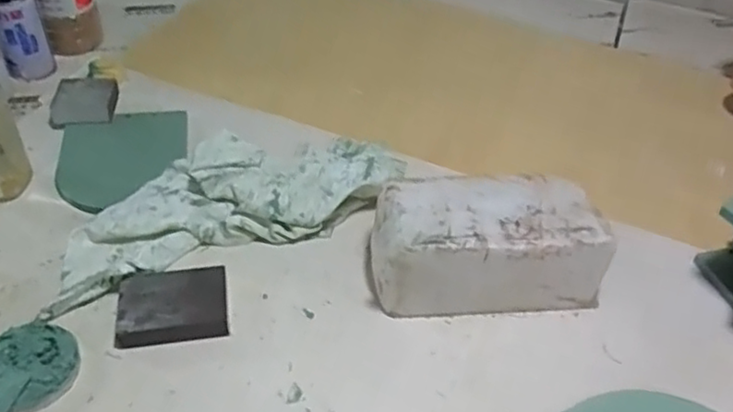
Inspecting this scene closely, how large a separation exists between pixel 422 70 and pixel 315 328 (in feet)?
1.667

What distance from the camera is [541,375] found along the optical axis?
2.054 ft

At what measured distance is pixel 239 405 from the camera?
56.6cm

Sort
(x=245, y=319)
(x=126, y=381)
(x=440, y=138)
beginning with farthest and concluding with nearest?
(x=440, y=138), (x=245, y=319), (x=126, y=381)

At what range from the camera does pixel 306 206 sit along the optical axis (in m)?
0.694

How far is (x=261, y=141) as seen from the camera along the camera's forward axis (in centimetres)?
78.8

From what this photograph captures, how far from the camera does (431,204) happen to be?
62.1 centimetres

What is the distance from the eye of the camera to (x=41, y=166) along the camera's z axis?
0.761 meters

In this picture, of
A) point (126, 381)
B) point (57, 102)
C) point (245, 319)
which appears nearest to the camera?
point (126, 381)

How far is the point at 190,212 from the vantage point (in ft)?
2.319

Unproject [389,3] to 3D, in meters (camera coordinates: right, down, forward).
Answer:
(0.040, -0.357, 1.142)

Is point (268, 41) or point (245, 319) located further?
point (268, 41)

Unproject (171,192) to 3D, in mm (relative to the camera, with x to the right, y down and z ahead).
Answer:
(-215, -15, 716)

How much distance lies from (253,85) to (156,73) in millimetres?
132

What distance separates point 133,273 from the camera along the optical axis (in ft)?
2.064

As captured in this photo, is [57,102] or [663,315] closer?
[663,315]

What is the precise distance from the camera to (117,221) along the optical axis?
0.684m

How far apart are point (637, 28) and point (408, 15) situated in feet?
1.378

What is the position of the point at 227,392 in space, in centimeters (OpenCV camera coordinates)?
(-12.3, 16.5, 57.6)

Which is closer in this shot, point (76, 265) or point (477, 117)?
point (76, 265)

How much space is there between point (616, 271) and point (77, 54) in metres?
0.816

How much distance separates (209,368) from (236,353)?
0.092ft

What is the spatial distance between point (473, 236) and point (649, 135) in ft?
1.460
